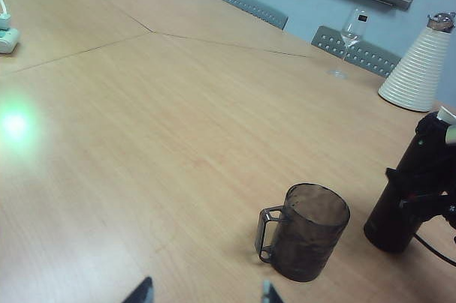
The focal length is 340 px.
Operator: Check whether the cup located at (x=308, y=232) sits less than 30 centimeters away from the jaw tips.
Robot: yes
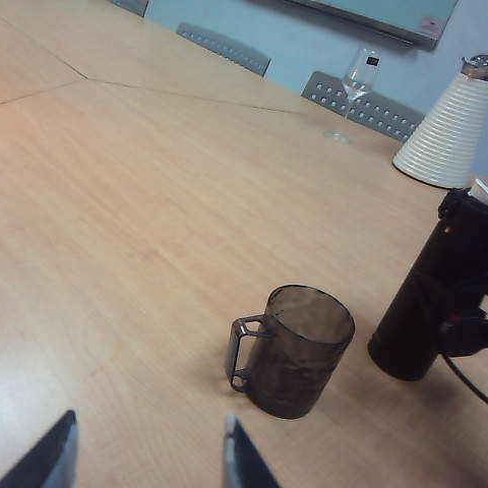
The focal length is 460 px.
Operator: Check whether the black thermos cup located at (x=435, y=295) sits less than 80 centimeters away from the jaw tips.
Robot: yes
